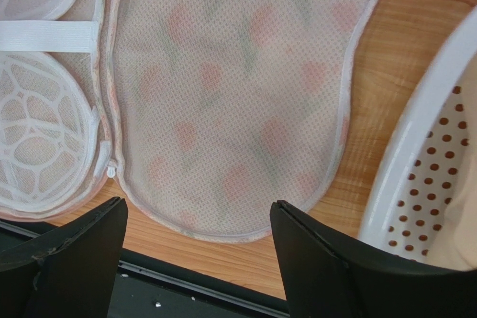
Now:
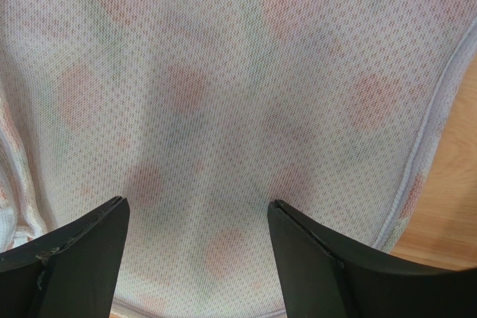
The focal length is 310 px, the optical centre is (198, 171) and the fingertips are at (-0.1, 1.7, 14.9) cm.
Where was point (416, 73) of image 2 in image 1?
[332, 58]
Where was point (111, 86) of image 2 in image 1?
[169, 76]
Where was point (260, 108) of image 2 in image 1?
[251, 85]
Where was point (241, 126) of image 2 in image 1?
[241, 96]
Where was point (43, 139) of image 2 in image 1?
[130, 107]
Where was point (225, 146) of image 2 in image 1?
[232, 108]
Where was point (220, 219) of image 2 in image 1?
[231, 157]
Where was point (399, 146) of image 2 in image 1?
[331, 100]
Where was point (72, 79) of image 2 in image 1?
[149, 73]
